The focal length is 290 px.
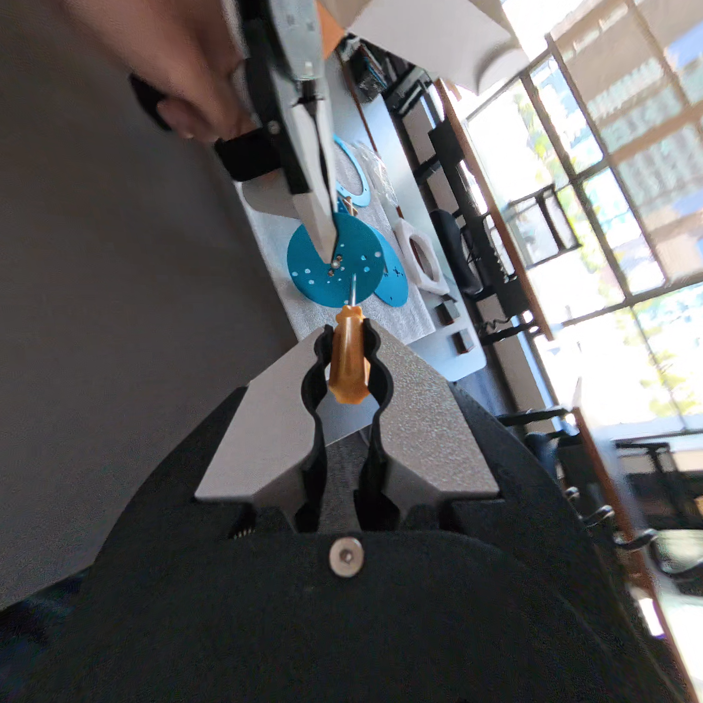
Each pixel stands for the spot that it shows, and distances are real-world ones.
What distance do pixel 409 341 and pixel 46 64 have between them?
0.36 meters

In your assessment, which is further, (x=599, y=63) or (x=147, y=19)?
(x=599, y=63)

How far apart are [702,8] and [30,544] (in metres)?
4.33

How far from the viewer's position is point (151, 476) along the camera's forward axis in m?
0.07

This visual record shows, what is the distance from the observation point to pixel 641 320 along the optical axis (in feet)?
8.59

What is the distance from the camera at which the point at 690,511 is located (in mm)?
1528

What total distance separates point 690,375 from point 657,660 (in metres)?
2.45

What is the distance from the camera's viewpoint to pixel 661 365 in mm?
2583

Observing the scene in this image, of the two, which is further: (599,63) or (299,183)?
(599,63)

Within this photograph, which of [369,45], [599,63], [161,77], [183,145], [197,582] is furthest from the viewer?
[599,63]

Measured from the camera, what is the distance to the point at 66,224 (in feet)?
0.49

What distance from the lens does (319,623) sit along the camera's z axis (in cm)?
4.3

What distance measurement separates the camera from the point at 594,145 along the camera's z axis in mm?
2656

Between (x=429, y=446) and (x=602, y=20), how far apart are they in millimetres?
4314

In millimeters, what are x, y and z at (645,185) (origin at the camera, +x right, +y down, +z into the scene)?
(2482, -1406, 2491)

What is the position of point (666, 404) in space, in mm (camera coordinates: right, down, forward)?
(2770, 461, 2590)

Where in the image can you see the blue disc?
(344, 288)

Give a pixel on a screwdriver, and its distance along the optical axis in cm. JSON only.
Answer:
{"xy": [348, 361], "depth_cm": 12.5}

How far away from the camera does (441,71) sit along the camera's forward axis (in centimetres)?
44.3
